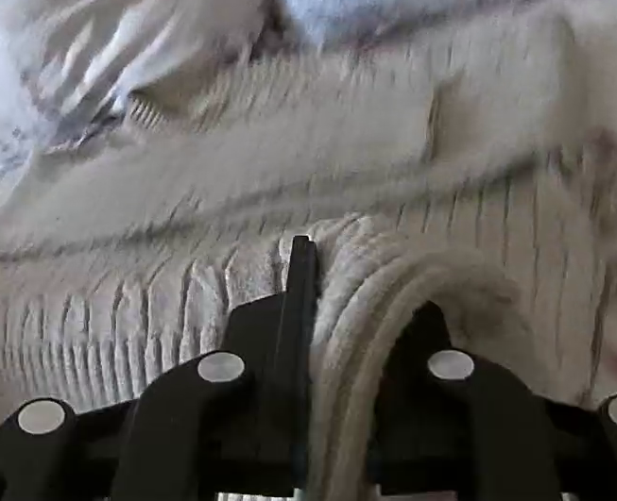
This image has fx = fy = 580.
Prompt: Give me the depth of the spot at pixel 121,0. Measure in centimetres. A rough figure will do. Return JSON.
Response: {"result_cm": 48}

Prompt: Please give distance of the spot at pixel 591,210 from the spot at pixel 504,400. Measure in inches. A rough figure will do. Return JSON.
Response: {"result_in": 8}

